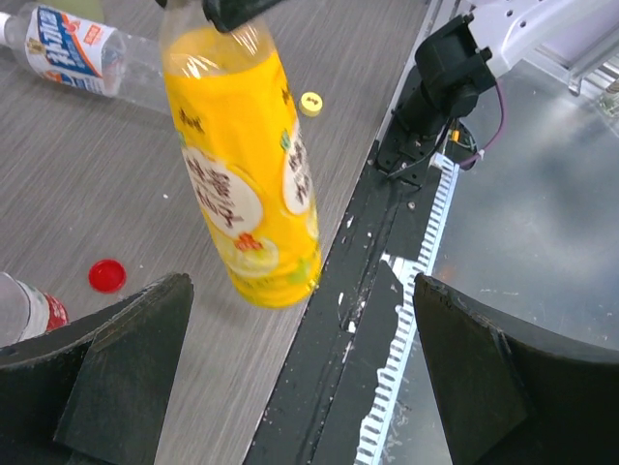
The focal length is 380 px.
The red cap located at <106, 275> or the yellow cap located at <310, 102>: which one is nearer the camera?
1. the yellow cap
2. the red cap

2

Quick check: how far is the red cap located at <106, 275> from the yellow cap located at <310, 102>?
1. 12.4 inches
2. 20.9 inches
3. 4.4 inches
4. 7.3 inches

1

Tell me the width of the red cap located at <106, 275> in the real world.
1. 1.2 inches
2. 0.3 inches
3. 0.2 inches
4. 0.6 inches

1

